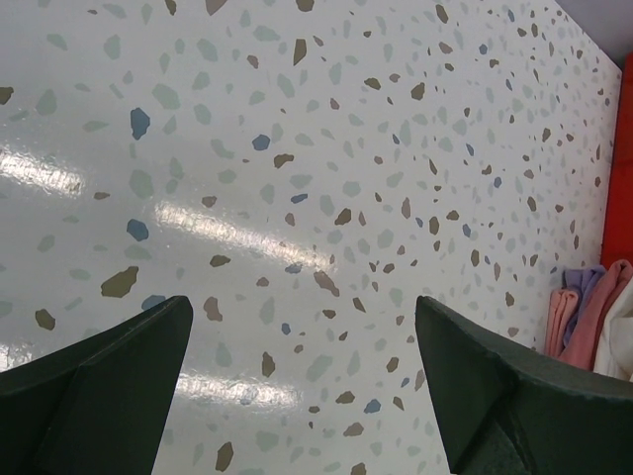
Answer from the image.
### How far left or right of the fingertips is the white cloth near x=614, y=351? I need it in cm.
right by 33.2 centimeters

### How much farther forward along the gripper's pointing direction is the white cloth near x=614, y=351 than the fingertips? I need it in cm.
10.6 centimeters

